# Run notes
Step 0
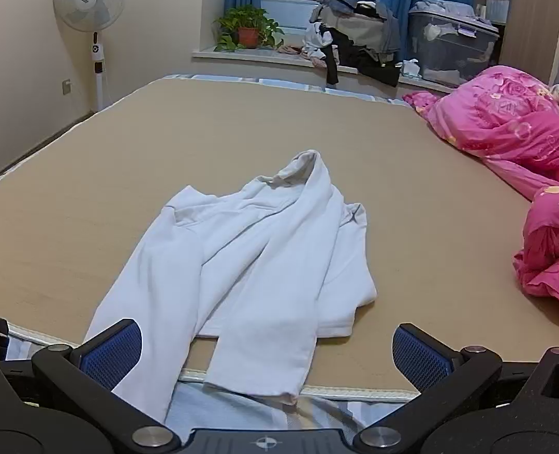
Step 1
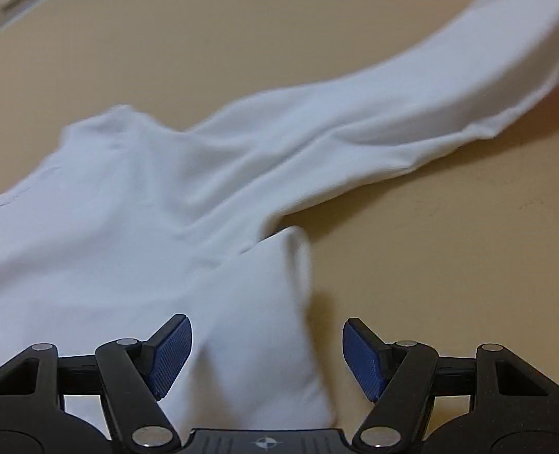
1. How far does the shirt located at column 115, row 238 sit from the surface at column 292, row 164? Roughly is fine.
0.1 meters
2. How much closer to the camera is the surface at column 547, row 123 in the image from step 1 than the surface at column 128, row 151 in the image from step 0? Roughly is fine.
0.7 meters
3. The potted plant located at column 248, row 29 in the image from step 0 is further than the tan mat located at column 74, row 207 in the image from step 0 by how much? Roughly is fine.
1.8 meters
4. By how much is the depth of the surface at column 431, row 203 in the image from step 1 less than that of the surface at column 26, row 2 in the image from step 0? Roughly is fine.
1.3 meters
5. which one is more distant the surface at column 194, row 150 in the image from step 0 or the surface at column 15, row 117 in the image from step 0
the surface at column 15, row 117 in the image from step 0
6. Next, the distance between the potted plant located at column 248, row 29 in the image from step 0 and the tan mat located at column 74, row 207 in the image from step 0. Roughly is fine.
2.2 meters
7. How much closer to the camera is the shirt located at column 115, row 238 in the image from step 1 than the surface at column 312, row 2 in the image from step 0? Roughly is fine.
2.4 meters
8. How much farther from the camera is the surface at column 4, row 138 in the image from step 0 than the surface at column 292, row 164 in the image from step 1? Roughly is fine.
1.5 meters
